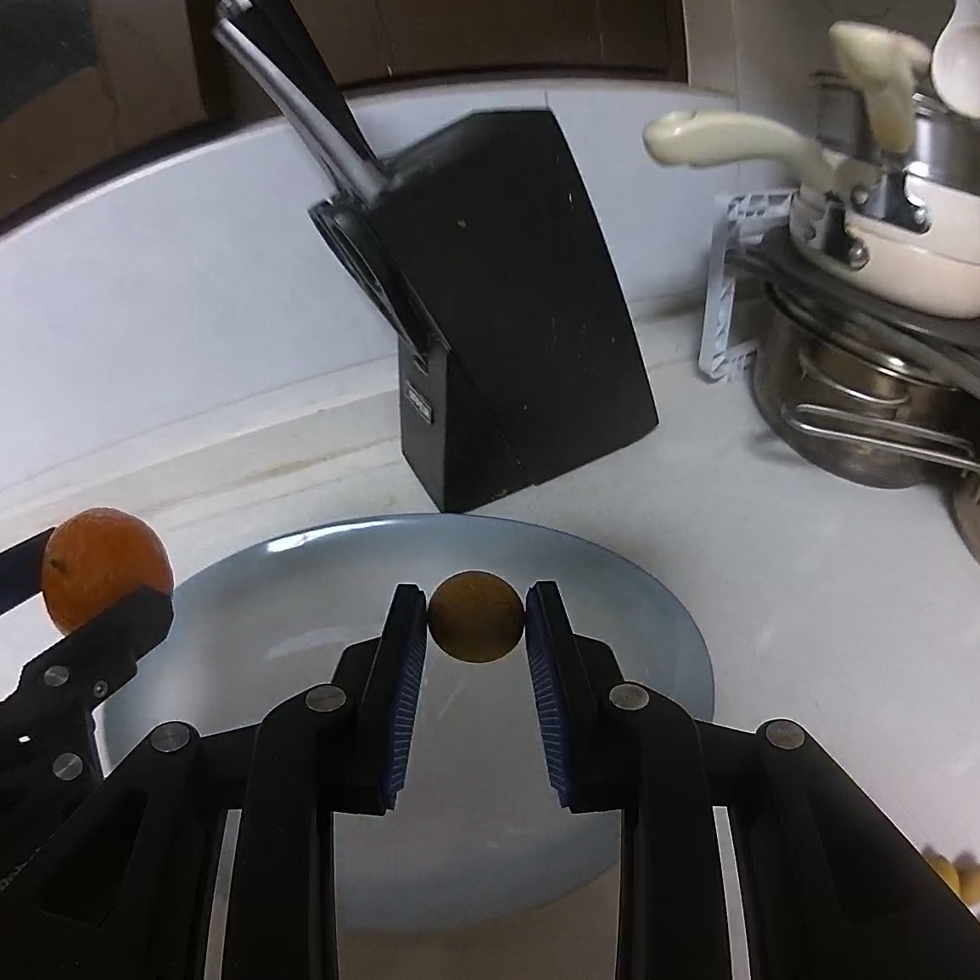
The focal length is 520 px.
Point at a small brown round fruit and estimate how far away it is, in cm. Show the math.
Pixel: (473, 610)
Endpoints: (476, 571), (476, 662)
Size in the image = 662 - 571 = 91 px
Physical size ≈ 2.2 cm
Depth = focal length * physical size / size in the image = 520 * 2.2 / 91 = 12.6 cm
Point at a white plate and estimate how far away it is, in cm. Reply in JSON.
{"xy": [478, 840], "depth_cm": 17.6}
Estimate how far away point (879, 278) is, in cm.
23.5
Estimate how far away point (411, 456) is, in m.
0.36
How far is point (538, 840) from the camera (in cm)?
17.1
